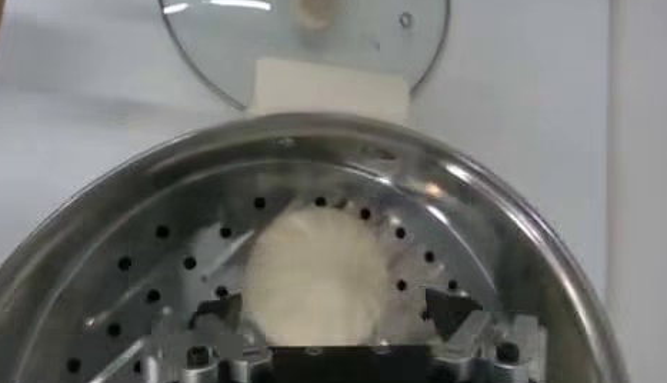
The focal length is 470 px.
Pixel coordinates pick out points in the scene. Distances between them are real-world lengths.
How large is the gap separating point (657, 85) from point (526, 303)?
39.5cm

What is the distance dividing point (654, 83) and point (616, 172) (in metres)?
0.105

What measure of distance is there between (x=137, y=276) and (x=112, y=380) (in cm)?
5.3

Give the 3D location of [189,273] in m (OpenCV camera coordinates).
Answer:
(-0.078, 0.044, 0.250)

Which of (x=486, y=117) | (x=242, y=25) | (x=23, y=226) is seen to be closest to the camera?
(x=23, y=226)

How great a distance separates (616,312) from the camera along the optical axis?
48.2 centimetres

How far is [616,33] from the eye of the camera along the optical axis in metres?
0.531

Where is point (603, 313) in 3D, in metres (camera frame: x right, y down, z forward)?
(0.123, 0.056, 0.218)

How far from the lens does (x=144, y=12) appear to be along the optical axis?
0.410 metres

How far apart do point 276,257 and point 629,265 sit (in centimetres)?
41.9

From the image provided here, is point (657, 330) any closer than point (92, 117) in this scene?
No

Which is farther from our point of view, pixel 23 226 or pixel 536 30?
pixel 536 30

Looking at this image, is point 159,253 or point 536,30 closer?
point 159,253

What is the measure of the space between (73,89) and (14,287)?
0.263 metres

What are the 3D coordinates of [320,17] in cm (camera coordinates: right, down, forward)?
(-1.2, -14.9, 40.5)

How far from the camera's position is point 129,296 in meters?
0.241

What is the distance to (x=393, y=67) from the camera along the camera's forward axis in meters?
0.456

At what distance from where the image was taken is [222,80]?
0.417 metres

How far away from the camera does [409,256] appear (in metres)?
0.266

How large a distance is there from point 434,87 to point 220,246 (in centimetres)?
29.6

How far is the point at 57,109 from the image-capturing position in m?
0.381

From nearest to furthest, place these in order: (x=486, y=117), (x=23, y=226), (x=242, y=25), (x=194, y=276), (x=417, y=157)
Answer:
(x=417, y=157)
(x=194, y=276)
(x=23, y=226)
(x=242, y=25)
(x=486, y=117)

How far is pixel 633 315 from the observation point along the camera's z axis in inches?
18.93
